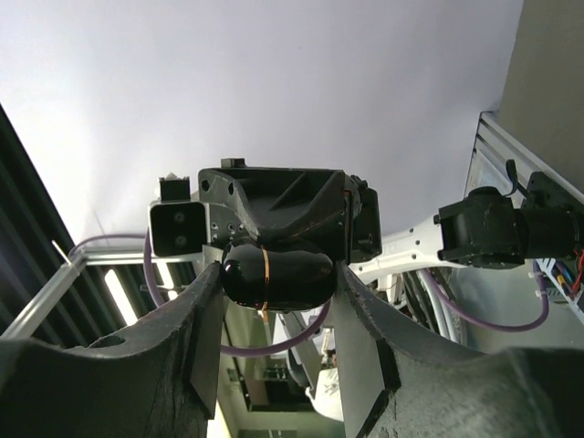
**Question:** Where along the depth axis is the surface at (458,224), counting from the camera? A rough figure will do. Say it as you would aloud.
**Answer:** four hundred fifteen millimetres

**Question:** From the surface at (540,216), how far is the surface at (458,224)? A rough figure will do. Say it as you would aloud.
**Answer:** ninety-two millimetres

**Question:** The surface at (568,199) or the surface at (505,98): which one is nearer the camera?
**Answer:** the surface at (568,199)

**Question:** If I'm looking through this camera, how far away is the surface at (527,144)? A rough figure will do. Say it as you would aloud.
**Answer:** five hundred fifteen millimetres

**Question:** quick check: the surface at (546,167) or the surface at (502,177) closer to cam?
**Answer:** the surface at (546,167)

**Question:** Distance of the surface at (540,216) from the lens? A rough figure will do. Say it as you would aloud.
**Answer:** four hundred six millimetres

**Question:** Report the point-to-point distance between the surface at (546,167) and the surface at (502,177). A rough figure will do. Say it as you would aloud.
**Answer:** one hundred seventeen millimetres

